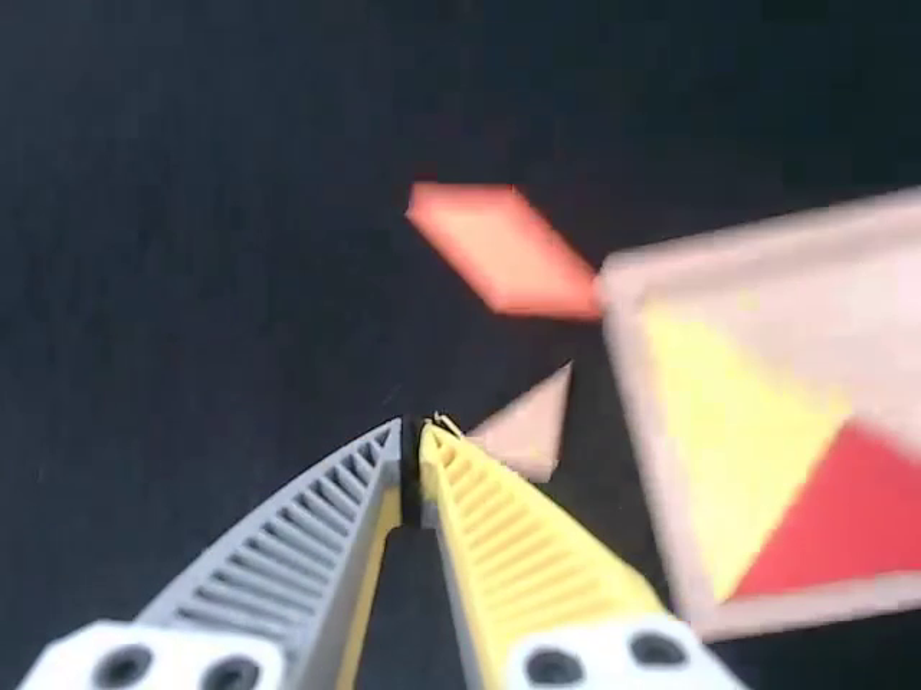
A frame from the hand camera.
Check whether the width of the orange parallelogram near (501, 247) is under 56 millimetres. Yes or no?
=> yes
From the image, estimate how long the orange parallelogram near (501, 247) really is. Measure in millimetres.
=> Somewhere around 63 millimetres.
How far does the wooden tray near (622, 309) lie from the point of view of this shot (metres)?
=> That's 0.206 metres.
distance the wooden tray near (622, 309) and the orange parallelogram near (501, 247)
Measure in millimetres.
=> My estimate is 43 millimetres.
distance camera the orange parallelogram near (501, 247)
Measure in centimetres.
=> It's roughly 21.3 centimetres from the lens.
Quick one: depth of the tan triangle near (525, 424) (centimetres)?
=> I'd say 20.4 centimetres.
